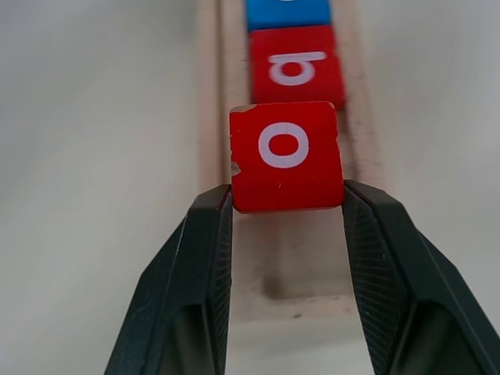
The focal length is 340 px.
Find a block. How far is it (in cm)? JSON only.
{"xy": [285, 157], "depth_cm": 9.5}
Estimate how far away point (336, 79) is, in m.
0.116
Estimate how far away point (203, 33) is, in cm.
14.0
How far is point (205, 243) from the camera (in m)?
0.067
